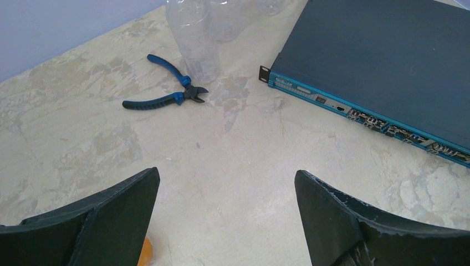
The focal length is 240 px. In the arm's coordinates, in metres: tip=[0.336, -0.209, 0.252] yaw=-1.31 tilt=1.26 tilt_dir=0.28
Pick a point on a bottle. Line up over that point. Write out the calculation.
Bottle: at (188, 12)
Going straight down, the gripper lands at: (240, 213)
Gap right in the picture ≈ -0.062 m
Gap up in the picture ≈ 0.231 m
Picture right, in the arm's axes = (cos(yaw), sin(yaw)) = (cos(-1.31), sin(-1.31)) = (0.258, -0.966)
Picture up, in the arm's axes = (-sin(yaw), cos(yaw)) = (0.966, 0.258)
Move = gap right · picture right + gap up · picture up = -0.062 · (0.258, -0.966) + 0.231 · (0.966, 0.258) = (0.207, 0.119) m
Goal = tip + move = (0.336, -0.209) + (0.207, 0.119) = (0.543, -0.090) m
Length of the move = √(0.207² + 0.119²) = 0.239 m
Lined up before moving (within 0.02 m)? 0.239 ≥ 0.02, so no
